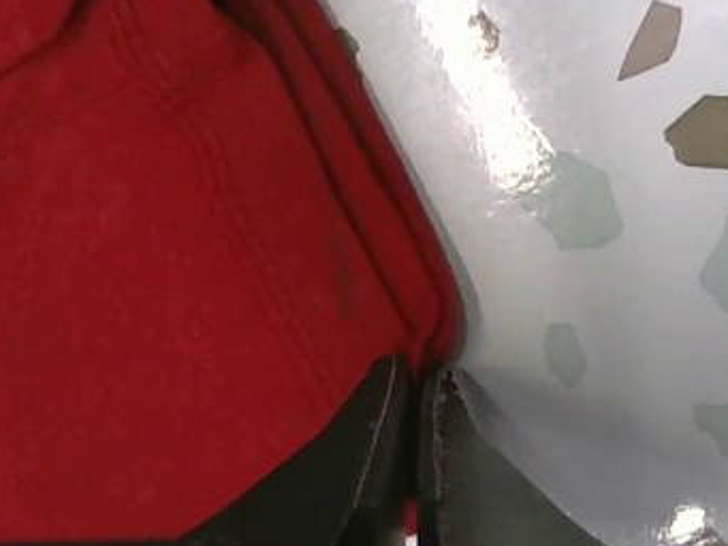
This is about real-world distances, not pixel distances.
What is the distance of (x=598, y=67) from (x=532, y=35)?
0.012 metres

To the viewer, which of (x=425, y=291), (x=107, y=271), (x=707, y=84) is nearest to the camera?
(x=707, y=84)

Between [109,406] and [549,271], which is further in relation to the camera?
[109,406]

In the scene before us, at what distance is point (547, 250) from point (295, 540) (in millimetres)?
80

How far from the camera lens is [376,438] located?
106 millimetres

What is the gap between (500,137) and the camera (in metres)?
0.140

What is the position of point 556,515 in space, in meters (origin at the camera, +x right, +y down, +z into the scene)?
(0.019, 0.024, 0.081)

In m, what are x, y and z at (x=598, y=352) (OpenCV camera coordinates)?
(0.041, 0.014, 0.141)

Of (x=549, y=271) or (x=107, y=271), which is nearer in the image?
(x=549, y=271)

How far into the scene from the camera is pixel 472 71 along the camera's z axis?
0.456 ft

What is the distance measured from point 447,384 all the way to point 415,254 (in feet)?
0.088

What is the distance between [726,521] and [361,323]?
7.2 centimetres

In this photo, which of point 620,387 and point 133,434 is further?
point 133,434

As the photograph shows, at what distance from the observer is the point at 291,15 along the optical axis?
0.479 ft

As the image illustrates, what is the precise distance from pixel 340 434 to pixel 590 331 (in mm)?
54

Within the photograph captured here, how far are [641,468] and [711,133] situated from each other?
0.059 metres

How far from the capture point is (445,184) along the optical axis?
145 millimetres

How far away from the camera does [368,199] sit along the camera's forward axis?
14.7 cm

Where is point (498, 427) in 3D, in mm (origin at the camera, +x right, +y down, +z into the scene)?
(25, 28, 151)

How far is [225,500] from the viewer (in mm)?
172

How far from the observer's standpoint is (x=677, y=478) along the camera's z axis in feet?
0.459

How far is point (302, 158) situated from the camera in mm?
149

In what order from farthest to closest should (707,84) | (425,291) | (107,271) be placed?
1. (107,271)
2. (425,291)
3. (707,84)
